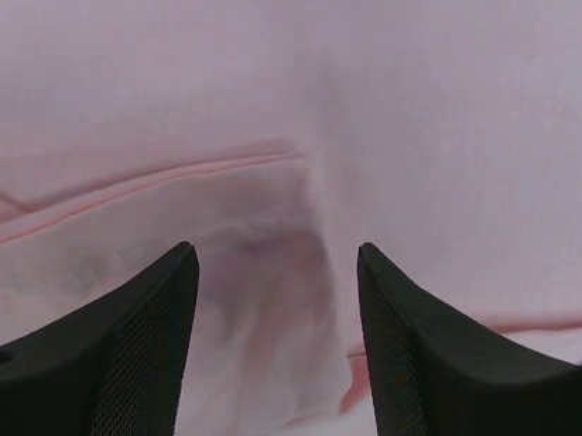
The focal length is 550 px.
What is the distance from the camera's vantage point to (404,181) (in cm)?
18.0

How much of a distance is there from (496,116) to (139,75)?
0.375 feet

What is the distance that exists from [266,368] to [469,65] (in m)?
0.12

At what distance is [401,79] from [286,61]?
3.7 cm

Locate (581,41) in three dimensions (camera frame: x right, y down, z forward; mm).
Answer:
(97, -59, 178)

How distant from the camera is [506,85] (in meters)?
0.18

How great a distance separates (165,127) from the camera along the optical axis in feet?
0.54

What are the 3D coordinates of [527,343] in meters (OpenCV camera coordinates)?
(0.087, 0.046, 0.203)

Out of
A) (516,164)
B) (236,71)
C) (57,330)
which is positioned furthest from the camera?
(516,164)

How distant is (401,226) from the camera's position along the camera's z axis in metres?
0.18

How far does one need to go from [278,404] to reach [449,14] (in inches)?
5.52

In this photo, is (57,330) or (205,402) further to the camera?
(205,402)

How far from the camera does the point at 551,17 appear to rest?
174 millimetres

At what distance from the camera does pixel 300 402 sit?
0.635ft

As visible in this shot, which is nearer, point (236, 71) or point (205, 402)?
point (236, 71)

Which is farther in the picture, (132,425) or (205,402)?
(205,402)

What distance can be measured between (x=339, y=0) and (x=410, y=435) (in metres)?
0.13

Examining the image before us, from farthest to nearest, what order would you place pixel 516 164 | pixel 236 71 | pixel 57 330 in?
pixel 516 164, pixel 236 71, pixel 57 330

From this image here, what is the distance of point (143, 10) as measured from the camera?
15.5cm

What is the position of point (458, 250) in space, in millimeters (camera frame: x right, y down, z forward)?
(57, 11, 189)

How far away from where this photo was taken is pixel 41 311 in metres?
0.17

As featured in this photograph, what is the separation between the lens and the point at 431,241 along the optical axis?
0.19m

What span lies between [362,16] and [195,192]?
74 mm
